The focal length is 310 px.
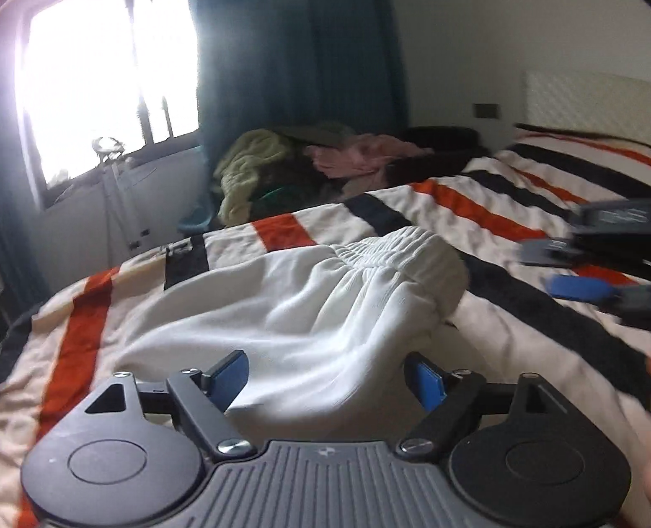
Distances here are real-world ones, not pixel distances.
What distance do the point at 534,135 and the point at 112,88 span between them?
2188mm

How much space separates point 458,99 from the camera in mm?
1591

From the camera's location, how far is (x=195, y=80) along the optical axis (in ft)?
4.353

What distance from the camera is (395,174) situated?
124.2 centimetres

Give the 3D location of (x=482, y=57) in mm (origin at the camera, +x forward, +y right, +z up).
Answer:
(1278, 856, 1161)

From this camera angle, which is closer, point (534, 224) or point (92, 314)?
point (92, 314)

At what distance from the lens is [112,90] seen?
1.297 metres

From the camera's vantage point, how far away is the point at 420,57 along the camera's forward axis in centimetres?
168.8

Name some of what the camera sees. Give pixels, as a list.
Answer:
- gathered elastic waistband (387, 248)
- bright window (106, 81)
- white garment (308, 299)

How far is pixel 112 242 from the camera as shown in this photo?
1.413 meters

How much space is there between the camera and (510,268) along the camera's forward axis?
409mm

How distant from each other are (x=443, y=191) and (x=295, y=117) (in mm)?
1240

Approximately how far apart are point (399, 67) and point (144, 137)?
5.594ft

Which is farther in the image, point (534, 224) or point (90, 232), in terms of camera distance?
point (90, 232)

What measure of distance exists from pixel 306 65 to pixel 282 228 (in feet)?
4.721

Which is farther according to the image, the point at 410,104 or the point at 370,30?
the point at 410,104

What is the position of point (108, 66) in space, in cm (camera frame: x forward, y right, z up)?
(122.3, -128.2, 119.1)

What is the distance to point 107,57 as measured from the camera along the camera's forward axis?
1.194 m
